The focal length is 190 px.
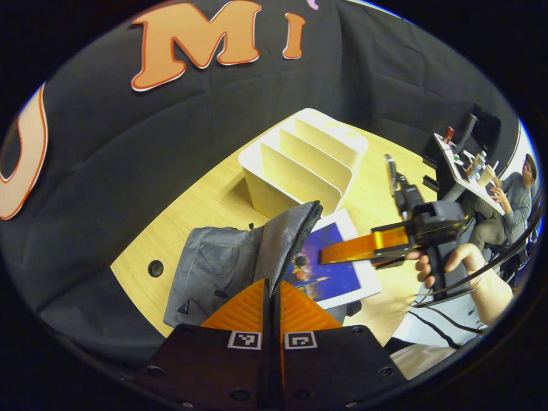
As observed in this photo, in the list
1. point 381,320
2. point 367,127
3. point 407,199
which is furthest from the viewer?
point 367,127

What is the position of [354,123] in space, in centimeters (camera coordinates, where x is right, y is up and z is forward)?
(54.9, 63.4, 103.6)

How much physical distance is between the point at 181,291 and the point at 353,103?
1337 millimetres

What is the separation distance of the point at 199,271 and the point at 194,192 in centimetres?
31.8

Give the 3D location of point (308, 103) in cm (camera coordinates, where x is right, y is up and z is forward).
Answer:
(20.5, 66.5, 88.6)

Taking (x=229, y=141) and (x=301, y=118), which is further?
(x=229, y=141)

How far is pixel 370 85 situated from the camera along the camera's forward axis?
727 mm

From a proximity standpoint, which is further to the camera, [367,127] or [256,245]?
[367,127]

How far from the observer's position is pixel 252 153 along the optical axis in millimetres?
420

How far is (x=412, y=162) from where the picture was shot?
2.138 feet

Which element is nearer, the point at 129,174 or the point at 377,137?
the point at 129,174

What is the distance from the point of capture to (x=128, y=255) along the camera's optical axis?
0.429 meters

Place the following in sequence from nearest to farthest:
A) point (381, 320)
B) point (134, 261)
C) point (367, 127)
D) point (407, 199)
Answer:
point (407, 199)
point (381, 320)
point (134, 261)
point (367, 127)

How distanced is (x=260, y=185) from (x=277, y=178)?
92mm

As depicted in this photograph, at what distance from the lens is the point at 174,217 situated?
0.519 metres

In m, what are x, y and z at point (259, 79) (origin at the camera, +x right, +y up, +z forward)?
(-0.043, 0.481, 0.475)

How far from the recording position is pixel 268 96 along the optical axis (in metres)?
0.588

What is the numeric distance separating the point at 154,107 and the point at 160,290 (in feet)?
1.691

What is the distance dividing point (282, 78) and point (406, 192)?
0.661 meters

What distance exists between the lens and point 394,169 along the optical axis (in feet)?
0.754

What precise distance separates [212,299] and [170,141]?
1.469 feet

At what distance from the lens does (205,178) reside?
0.618 meters

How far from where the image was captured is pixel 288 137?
1.515 ft
